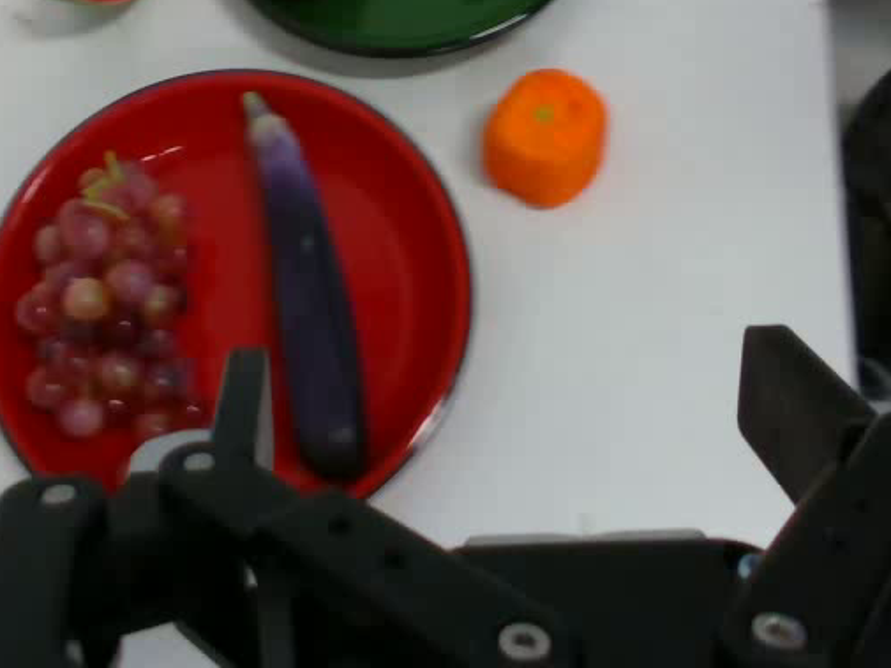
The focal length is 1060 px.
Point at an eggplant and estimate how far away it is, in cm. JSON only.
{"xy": [311, 293], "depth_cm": 50.7}
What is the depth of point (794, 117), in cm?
54.6
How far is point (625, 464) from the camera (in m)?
0.498
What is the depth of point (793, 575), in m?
0.100
